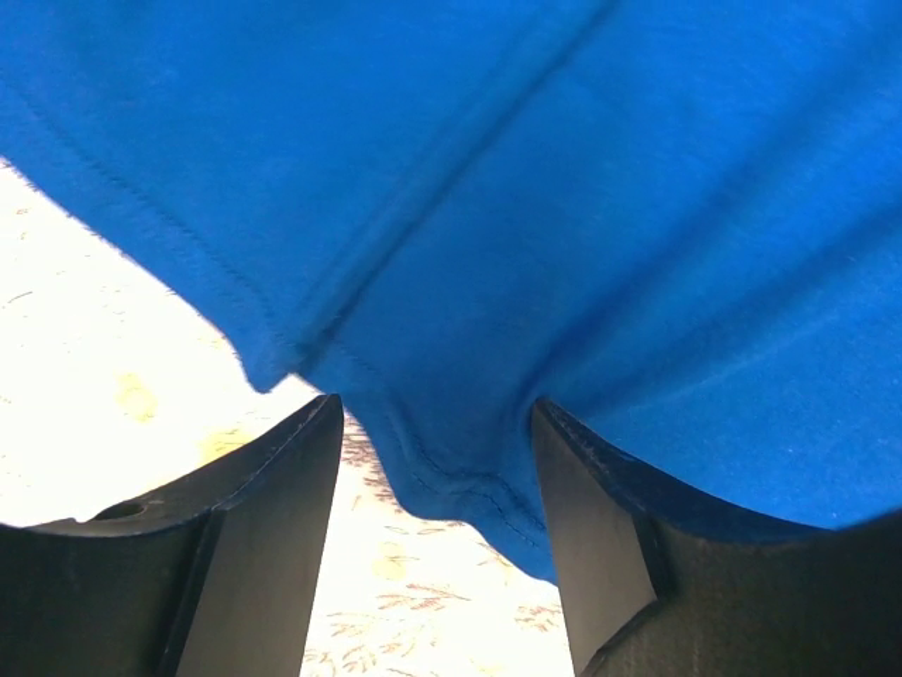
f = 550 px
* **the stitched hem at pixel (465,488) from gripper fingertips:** 3.3 cm.
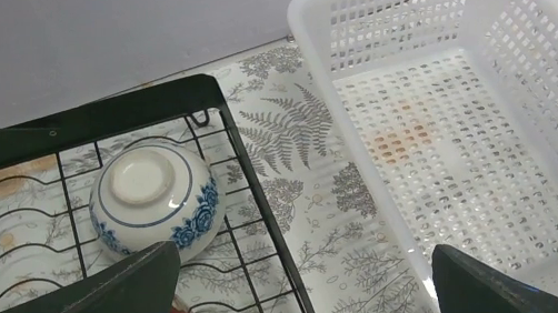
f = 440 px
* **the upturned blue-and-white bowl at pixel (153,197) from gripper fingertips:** 22.1 cm.
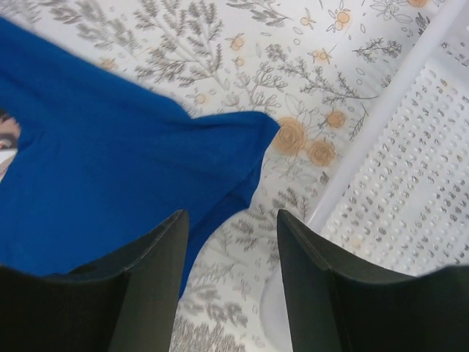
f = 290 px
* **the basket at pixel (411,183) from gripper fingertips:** 25.6 cm.
